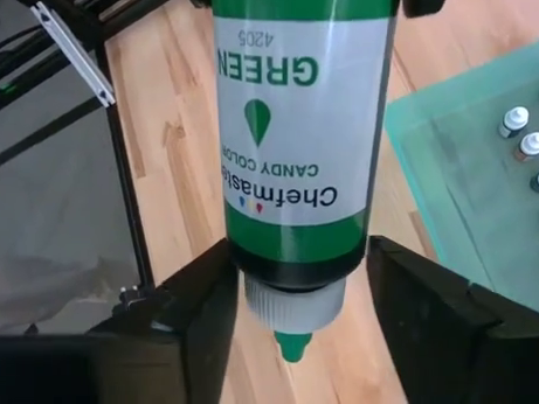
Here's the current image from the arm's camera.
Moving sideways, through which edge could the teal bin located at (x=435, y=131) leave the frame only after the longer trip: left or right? left
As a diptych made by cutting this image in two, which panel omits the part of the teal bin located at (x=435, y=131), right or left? left
